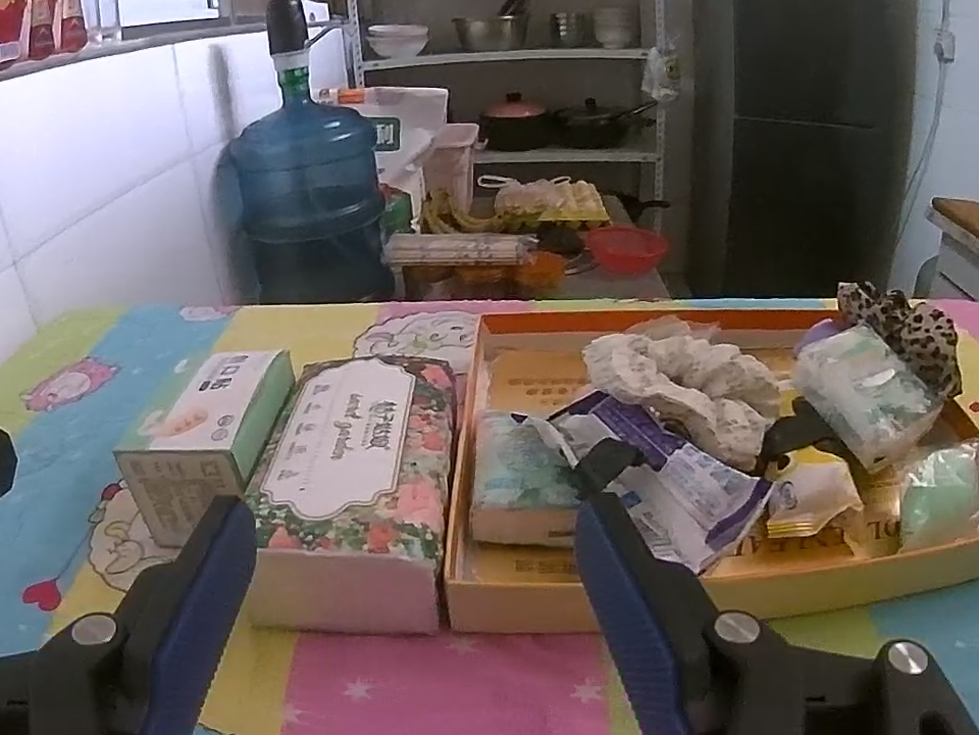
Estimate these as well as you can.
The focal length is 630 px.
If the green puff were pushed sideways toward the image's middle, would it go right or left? left
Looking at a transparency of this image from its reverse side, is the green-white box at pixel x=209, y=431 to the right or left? right
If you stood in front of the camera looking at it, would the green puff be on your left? yes
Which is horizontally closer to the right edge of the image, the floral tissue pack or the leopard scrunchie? the leopard scrunchie
